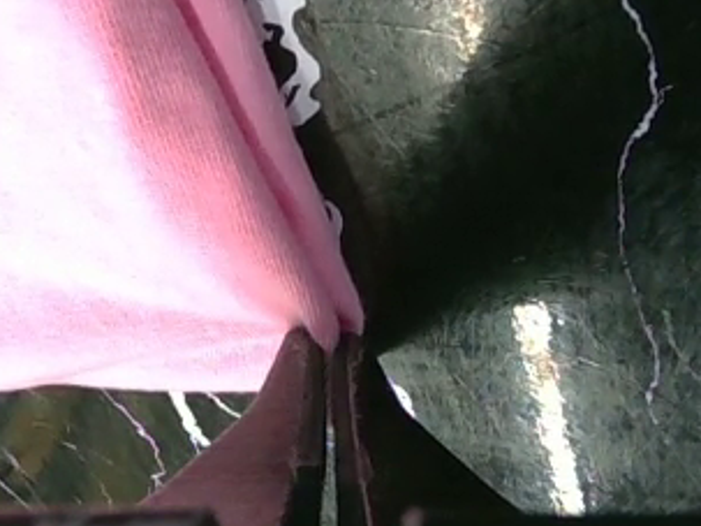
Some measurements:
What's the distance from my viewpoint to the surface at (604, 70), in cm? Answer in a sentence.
It's about 10.2 cm away.

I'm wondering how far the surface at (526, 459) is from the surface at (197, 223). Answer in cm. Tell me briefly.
Estimated: 6.9 cm.

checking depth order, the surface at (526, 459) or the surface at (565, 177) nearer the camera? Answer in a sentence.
The surface at (565, 177) is nearer the lens.

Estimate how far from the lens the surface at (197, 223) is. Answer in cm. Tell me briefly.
Somewhere near 12.6 cm.

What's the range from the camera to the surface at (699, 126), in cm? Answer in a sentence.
The surface at (699, 126) sits about 10.2 cm away.

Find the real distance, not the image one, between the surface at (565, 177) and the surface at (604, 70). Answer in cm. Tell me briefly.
Best guess: 1.6 cm.

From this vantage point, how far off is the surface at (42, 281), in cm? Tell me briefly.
Roughly 15.0 cm from the viewpoint.

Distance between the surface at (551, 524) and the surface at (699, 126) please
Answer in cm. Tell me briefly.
Best guess: 7.9 cm.

